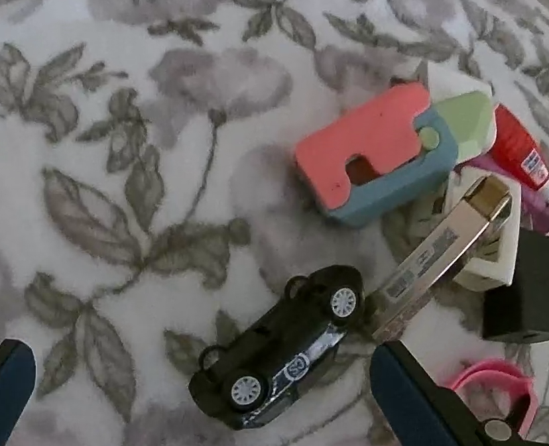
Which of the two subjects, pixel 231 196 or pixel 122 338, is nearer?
pixel 122 338

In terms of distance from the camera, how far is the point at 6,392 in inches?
3.04

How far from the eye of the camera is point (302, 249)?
0.568 feet

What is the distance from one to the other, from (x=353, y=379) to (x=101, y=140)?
15.2 centimetres

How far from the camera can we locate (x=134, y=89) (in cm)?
17.9

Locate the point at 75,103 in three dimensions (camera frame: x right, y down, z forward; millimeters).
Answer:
(-92, -58, 171)

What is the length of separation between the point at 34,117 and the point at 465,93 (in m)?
0.21

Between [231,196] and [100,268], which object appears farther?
[231,196]

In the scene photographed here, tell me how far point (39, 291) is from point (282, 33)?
179 millimetres

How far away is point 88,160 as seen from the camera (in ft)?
0.54

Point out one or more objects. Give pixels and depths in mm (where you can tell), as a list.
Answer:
- red glue bottle (524,155): 199 mm
- black cube (527,297): 159 mm
- metal band (441,261)
- black toy car (278,348): 130 mm

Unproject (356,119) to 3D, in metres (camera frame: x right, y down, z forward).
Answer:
(0.036, -0.043, 0.168)

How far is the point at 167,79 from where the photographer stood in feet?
0.61

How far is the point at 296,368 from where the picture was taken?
0.425 ft

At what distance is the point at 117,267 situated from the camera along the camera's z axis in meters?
0.15

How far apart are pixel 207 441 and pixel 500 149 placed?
0.21m

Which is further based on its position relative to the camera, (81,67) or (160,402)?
(81,67)

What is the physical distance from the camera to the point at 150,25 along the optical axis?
0.19 meters
